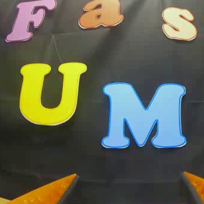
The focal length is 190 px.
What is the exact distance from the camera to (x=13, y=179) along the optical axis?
2.678 ft

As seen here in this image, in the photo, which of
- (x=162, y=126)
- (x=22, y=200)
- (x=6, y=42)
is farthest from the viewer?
(x=6, y=42)

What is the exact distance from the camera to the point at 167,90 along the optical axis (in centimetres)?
80.1

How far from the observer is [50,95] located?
875 mm

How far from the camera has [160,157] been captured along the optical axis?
745 millimetres

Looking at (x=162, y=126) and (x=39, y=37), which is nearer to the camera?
(x=162, y=126)

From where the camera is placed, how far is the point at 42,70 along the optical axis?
90.7 centimetres

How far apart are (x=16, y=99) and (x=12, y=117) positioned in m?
0.104

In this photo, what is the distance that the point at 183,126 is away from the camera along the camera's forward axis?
2.488 ft

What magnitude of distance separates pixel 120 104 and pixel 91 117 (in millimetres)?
138

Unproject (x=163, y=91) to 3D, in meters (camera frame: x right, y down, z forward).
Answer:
(0.264, -0.054, 0.801)

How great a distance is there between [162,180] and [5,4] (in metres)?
1.516

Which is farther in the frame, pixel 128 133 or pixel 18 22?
pixel 18 22

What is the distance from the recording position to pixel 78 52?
0.904 meters

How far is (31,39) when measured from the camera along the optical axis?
0.969 m

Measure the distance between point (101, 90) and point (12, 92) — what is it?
17.85 inches

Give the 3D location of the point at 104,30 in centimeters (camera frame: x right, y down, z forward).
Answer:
(0.1, -40.7, 91.1)

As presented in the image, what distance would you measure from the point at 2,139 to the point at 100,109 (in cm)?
52.8

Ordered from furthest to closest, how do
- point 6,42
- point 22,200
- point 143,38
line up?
point 6,42 > point 143,38 > point 22,200

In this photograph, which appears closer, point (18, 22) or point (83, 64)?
point (83, 64)

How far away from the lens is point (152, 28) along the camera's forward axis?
87.6 centimetres

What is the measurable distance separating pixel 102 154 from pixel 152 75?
1.449 ft

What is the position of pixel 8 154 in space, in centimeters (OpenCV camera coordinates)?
(-46.5, 28.6, 84.7)
